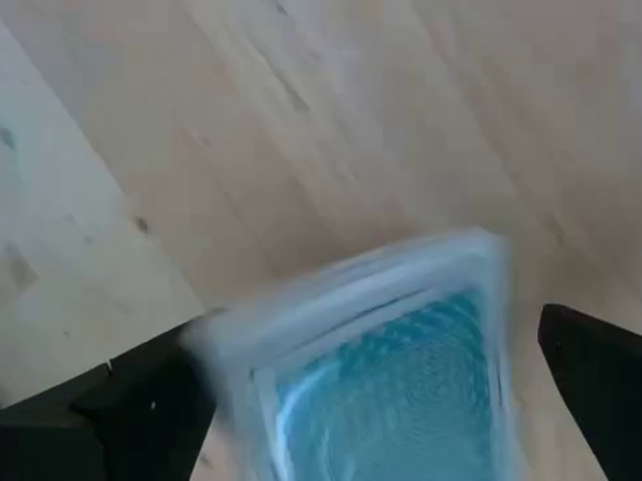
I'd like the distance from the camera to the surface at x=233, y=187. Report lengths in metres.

0.122

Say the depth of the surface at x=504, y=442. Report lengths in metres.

0.124

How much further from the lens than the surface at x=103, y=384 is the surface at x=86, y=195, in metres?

0.065

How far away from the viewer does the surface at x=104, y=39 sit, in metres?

0.118

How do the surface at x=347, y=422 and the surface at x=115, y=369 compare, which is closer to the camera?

surface at x=115, y=369

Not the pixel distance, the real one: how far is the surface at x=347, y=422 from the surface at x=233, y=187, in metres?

0.072

